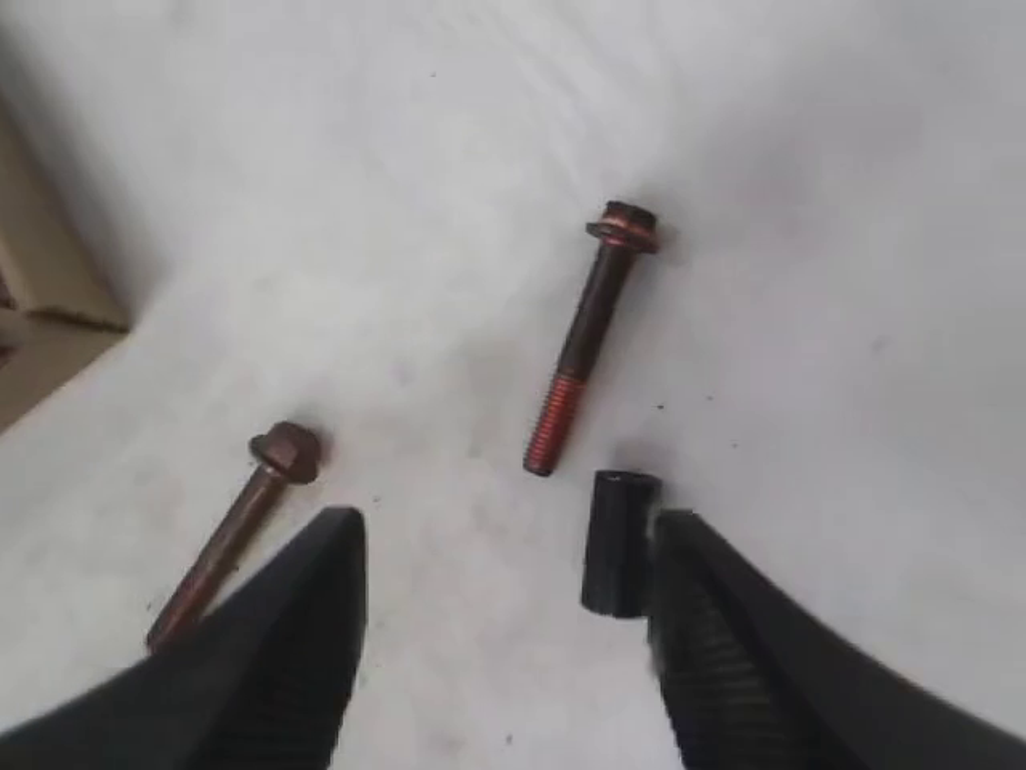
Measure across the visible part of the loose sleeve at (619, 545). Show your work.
Physical size ≈ 3.5 cm
Edges: (612, 616), (628, 473)
Apparent size = √((628 - 612)² + (616 - 473)²) = 144 px
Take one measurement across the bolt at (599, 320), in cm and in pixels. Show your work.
Physical size ≈ 6.6 cm
Edges: (565, 446), (630, 206)
Apparent size = √((630 - 565)² + (446 - 206)²) = 249 px
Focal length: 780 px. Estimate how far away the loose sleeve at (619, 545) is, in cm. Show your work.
Distance = focal length · physical size / apparent size = 780 · 3.5 / 144 = 19.0 cm
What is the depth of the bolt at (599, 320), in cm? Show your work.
Distance = focal length · physical size / apparent size = 780 · 6.6 / 249 = 20.7 cm
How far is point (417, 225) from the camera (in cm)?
22.4
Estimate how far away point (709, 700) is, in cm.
9.4
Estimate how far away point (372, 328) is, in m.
0.224
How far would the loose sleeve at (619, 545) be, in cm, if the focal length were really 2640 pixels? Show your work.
Distance = focal length · physical size / apparent size = 2640 · 3.5 / 144 = 64.2 cm
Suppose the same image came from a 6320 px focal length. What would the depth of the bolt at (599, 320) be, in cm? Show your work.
Distance = focal length · physical size / apparent size = 6320 · 6.6 / 249 = 167.5 cm
